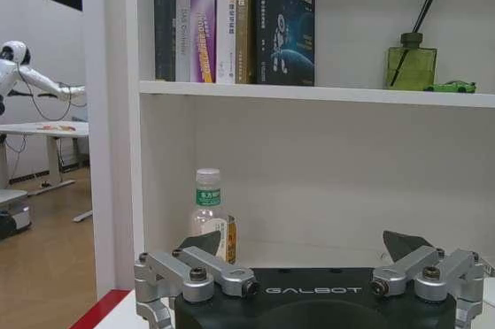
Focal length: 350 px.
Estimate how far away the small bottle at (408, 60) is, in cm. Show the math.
Physical size: about 8.9 cm
Endpoints: (387, 59), (434, 63)
Apparent size = sqrt((434 - 387)^2 + (63 - 59)^2) = 47 px
Depth = focal length * physical size / apparent size = 350 * 8.9 / 47 = 66.3 cm
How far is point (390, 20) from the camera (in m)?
0.693
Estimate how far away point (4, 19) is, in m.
3.769
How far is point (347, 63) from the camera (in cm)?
71.5
